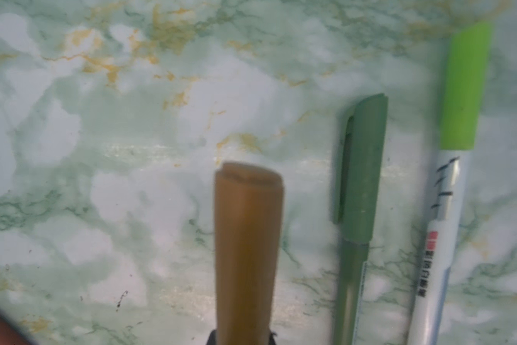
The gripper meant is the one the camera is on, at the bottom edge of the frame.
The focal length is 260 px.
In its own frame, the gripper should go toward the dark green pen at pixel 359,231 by 5.5cm right and 2.4cm up.
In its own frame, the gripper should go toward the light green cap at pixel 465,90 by 8.8cm right and 7.7cm up.
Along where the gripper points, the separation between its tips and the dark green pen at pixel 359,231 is 3.2cm.
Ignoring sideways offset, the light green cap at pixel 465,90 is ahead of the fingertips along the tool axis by 4.1cm.
